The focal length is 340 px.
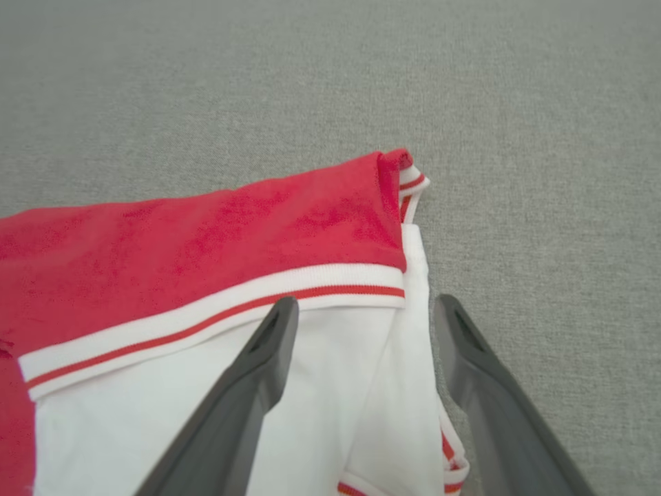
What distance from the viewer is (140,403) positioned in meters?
0.138

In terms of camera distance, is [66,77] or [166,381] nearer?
[166,381]

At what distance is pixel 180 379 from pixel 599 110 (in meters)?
0.266

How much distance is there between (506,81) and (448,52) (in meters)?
0.047

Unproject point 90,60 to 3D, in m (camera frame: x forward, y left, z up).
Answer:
(0.279, 0.183, 0.142)

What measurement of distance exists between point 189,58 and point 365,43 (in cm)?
12.7

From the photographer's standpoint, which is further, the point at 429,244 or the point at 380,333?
the point at 429,244

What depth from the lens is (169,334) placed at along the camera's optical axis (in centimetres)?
14.6

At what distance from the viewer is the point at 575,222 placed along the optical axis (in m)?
0.159

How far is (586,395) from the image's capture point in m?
0.125

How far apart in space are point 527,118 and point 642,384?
15.1 centimetres

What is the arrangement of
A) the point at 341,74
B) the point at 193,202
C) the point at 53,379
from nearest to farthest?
the point at 53,379, the point at 193,202, the point at 341,74

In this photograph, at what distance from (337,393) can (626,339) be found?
12.8 cm

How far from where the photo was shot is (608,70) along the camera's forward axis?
0.208 metres

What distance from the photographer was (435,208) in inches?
6.77

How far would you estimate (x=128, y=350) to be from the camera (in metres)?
0.145

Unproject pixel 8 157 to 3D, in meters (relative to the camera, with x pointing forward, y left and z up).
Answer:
(0.233, 0.207, 0.058)

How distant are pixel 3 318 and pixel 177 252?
0.083 meters

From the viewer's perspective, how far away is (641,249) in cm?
14.9

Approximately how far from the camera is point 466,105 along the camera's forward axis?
20.4cm

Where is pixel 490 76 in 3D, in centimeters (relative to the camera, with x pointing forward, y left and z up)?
(21.4, -10.2, 10.9)

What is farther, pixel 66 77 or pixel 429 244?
pixel 66 77

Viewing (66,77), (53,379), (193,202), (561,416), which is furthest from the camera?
(66,77)
